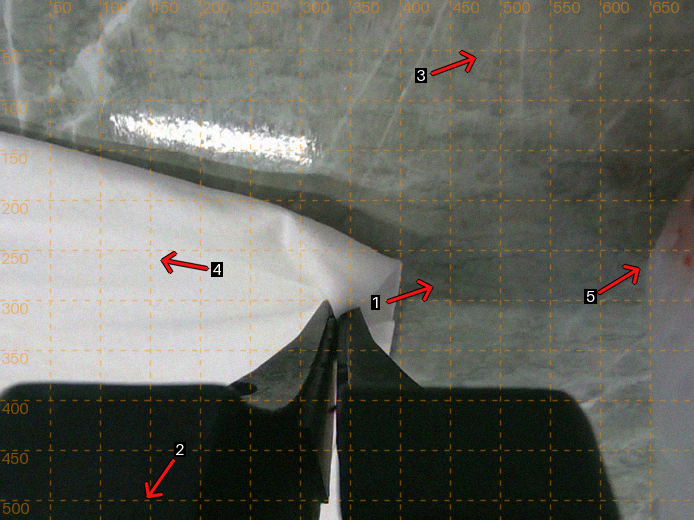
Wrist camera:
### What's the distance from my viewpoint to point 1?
around 155 millimeters

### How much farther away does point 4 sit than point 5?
around 34 millimeters

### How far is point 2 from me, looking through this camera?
around 29 millimeters

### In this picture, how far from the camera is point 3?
around 111 millimeters

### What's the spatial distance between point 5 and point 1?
around 67 millimeters

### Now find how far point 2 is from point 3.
around 116 millimeters

